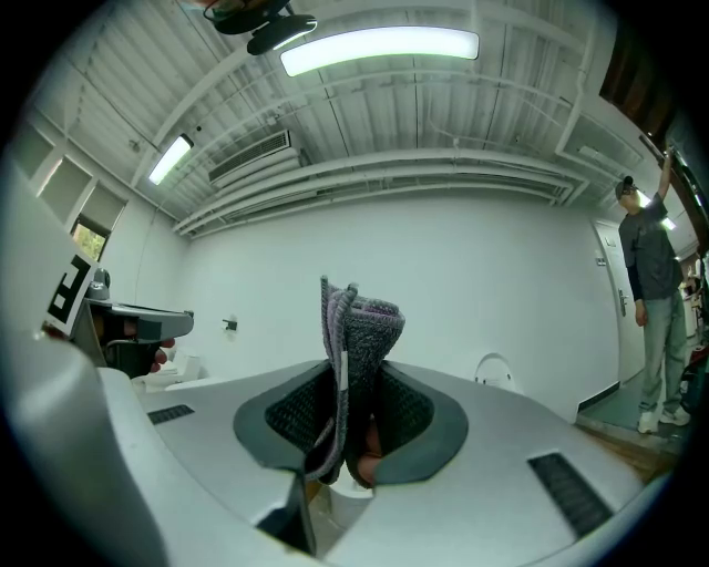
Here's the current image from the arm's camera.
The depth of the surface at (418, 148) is 3.7 feet.
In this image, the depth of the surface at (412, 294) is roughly 4.2 feet.
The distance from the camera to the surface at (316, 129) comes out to 4.1 feet.
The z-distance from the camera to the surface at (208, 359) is 5.1 feet.
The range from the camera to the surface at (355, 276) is 4.8 feet.
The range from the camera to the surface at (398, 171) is 4.3 feet.
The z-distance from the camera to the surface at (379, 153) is 4.0 feet.
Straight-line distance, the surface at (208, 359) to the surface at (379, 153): 9.5 feet.
